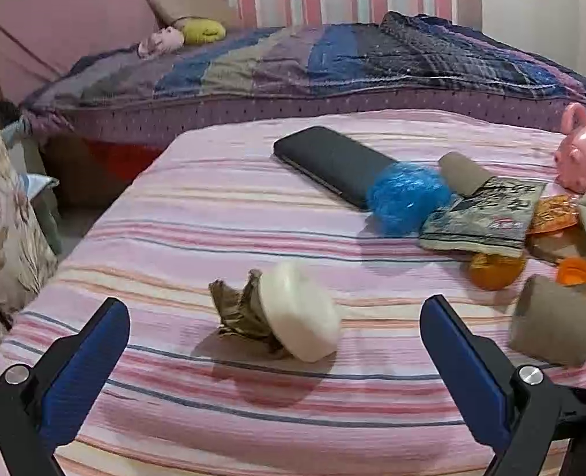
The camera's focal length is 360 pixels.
[request] Give me the difference in range between the black case near (330, 163) and the blue plastic wad near (405, 195), the first being farther. In mm, please. Answer in a sentence.
[reply] How much farther the black case near (330, 163) is than the blue plastic wad near (405, 195) from the camera: 103 millimeters.
[request] Give me the difference in range between point (40, 52) and the pink striped bed near (272, 439), the first being farther. In mm, please. Answer in a sentence.
[reply] How much farther point (40, 52) is than the pink striped bed near (272, 439) from the camera: 965 millimeters.
[request] Give me the difference in range between the printed packet near (483, 215) and the cardboard tube near (552, 327), the first being farther. In mm, please. Answer in a sentence.
[reply] How much farther the printed packet near (483, 215) is than the cardboard tube near (552, 327) from the camera: 91 millimeters.
